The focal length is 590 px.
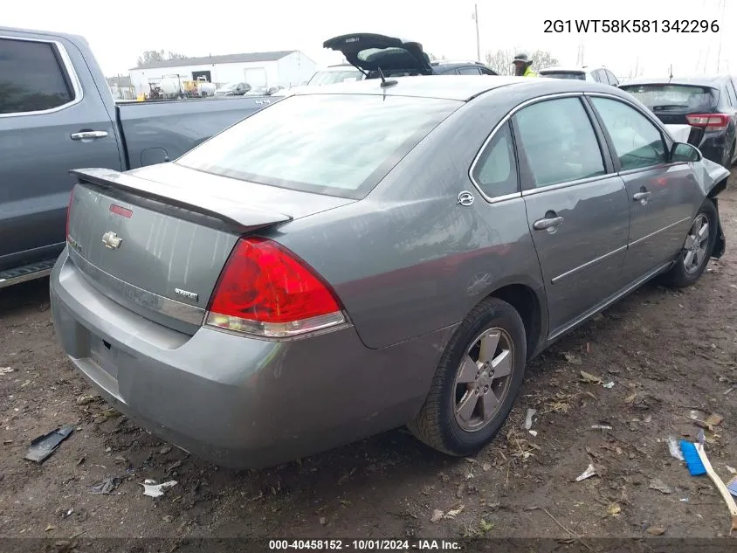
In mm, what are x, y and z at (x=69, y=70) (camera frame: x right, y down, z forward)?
(-2165, -1492, 4310)

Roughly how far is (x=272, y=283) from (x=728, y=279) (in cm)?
455

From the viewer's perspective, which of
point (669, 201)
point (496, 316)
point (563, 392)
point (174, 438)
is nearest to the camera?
point (174, 438)

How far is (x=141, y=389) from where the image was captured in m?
2.07

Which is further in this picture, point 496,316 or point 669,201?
point 669,201

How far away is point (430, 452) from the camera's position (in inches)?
107

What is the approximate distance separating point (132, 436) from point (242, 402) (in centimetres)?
127

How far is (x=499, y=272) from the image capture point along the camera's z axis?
2.50 meters

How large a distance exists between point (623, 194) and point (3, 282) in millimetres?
3842

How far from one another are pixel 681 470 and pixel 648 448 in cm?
18

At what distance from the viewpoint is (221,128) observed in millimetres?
5204

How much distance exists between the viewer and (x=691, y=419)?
119 inches

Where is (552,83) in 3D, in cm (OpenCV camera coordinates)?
(96, -101, 312)

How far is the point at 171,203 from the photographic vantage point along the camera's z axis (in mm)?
2053

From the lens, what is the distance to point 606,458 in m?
2.72

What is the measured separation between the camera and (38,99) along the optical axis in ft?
13.5

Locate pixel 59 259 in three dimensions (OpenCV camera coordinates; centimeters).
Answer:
(-146, -8, 282)

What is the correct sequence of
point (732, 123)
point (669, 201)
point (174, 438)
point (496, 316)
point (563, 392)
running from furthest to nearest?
point (732, 123) → point (669, 201) → point (563, 392) → point (496, 316) → point (174, 438)

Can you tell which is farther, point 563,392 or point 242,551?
point 563,392

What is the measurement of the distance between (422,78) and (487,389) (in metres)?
1.65

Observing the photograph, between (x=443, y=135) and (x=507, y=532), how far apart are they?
159 cm

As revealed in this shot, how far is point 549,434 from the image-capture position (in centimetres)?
290

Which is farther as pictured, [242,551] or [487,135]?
[487,135]
